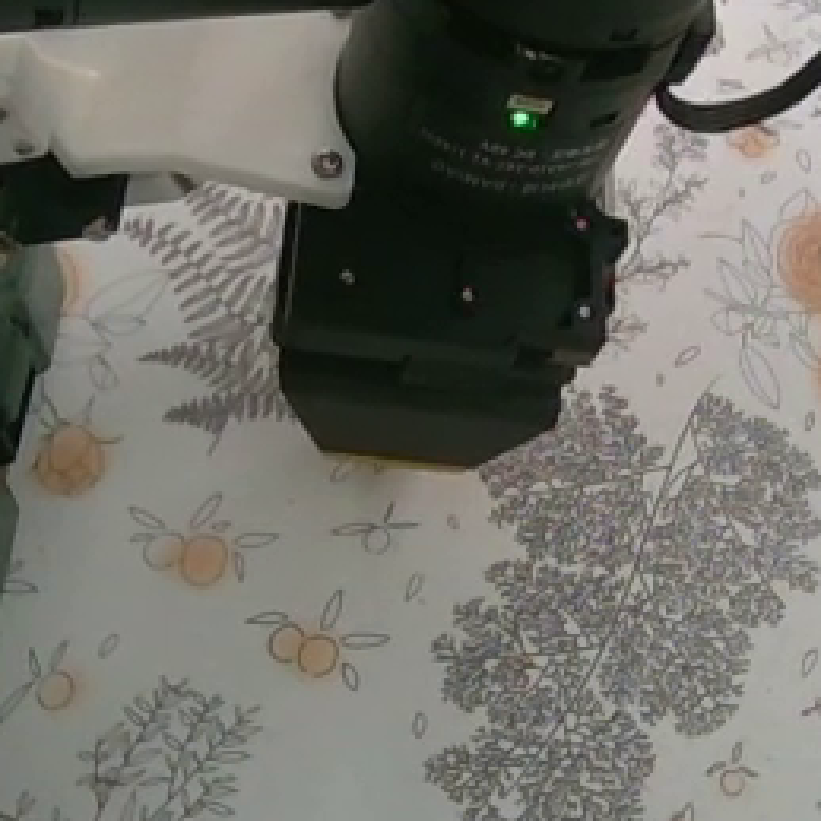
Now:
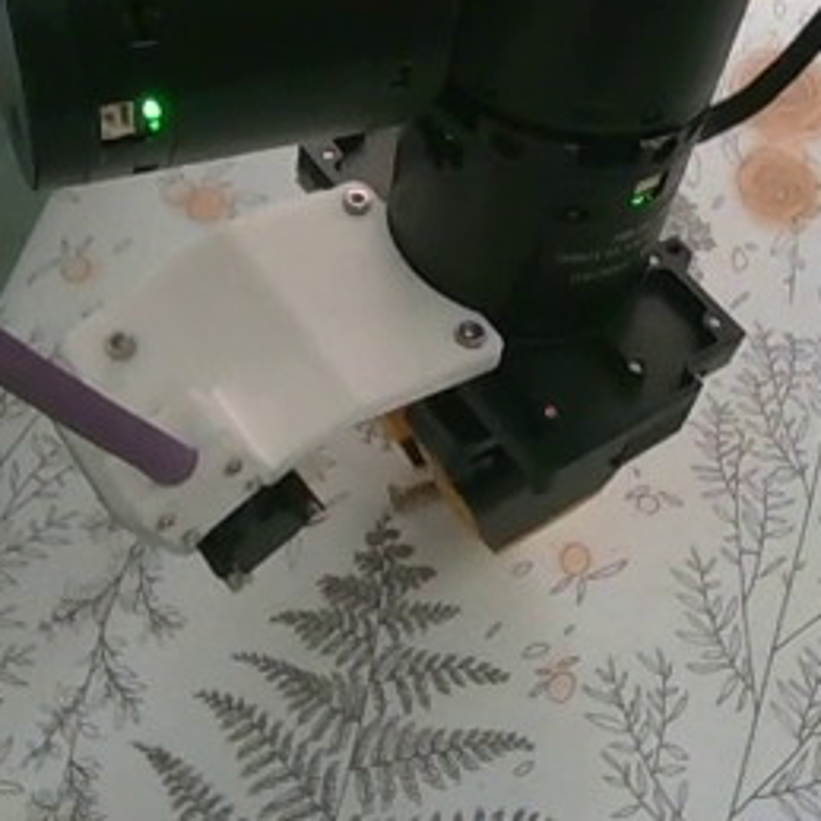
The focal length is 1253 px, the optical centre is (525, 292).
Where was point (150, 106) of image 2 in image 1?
moved
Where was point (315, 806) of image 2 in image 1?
out of view
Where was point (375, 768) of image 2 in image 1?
out of view
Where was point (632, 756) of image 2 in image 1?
out of view
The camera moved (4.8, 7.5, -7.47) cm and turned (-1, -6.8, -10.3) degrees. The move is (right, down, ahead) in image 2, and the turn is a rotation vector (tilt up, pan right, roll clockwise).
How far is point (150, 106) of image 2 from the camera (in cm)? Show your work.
Same point in image 1: it moved, so can't triangulate
Estimated depth ≈ 16.3 cm
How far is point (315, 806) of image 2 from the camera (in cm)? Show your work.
Same point in image 1: out of view, so can't triangulate
Estimated depth ≈ 29.7 cm
